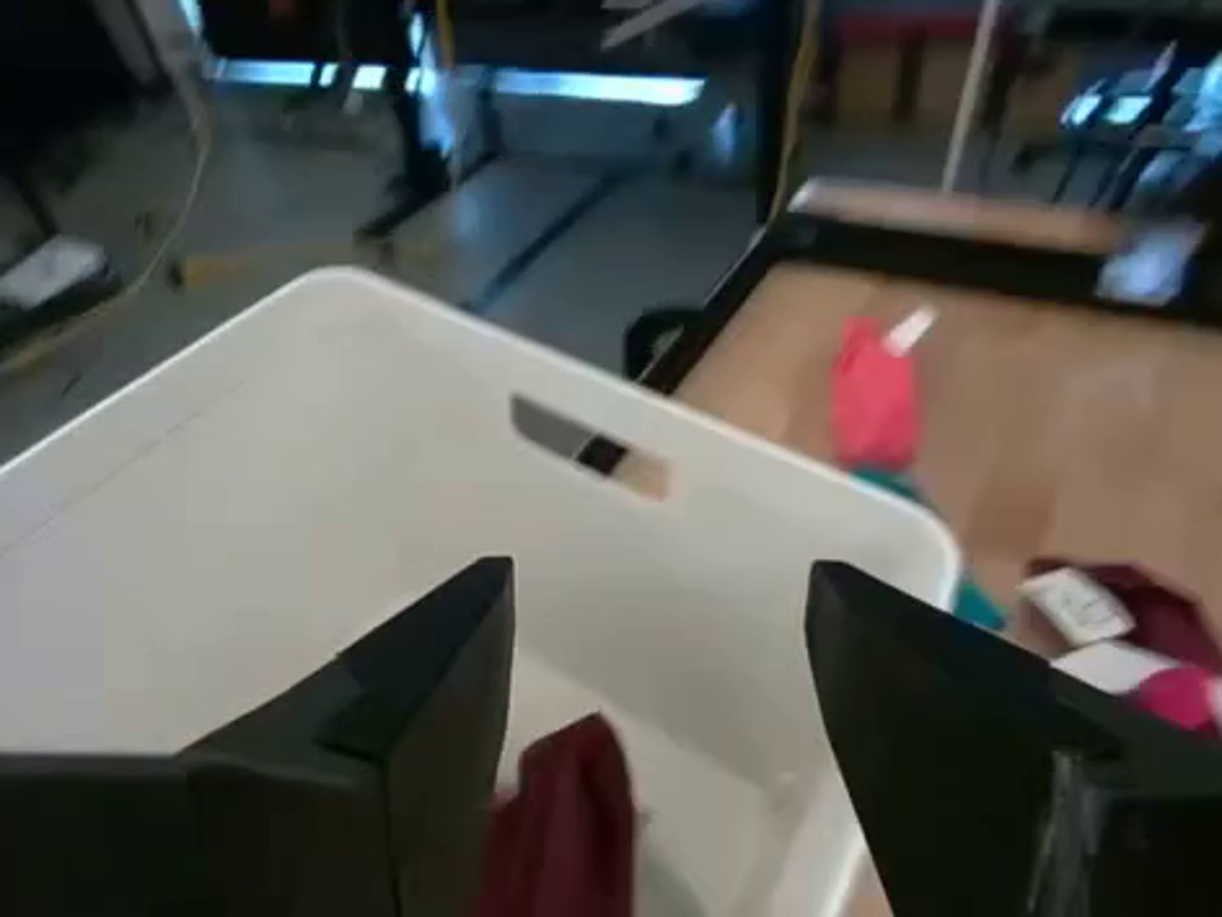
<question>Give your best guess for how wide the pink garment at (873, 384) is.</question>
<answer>5.9 centimetres</answer>
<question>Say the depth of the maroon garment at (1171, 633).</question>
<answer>44.5 centimetres</answer>
